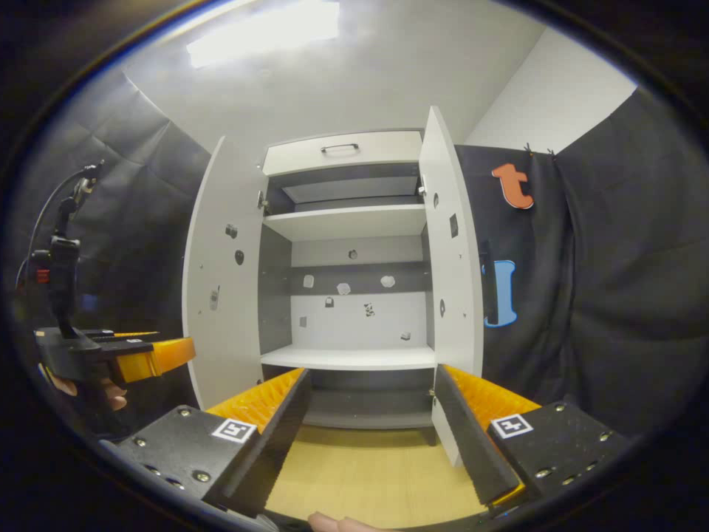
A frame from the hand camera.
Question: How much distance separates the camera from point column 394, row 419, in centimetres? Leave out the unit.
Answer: 57.5

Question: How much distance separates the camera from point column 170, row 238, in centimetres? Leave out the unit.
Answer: 95.2

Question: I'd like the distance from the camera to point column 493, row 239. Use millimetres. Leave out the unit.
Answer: 863

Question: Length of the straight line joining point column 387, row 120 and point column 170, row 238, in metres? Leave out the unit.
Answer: 1.894

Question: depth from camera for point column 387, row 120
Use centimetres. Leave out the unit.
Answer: 167.1

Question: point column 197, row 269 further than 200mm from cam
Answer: yes

